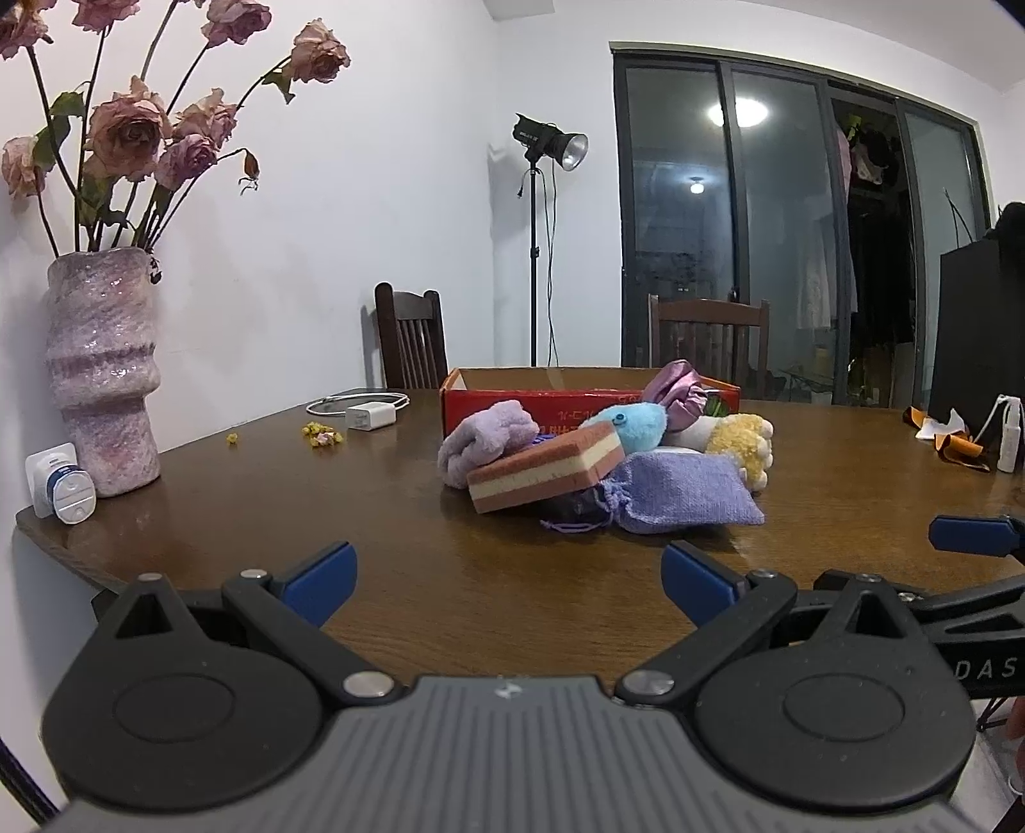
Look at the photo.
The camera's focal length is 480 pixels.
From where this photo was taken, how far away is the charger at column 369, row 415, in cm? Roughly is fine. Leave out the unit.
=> 61
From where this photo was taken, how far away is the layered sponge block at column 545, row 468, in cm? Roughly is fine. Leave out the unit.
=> 31
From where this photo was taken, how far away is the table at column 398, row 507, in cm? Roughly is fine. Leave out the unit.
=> 37
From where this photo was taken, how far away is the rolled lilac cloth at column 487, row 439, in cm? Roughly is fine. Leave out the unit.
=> 34
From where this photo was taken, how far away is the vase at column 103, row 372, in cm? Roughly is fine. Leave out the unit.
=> 32
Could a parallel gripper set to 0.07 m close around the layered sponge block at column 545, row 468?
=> Yes
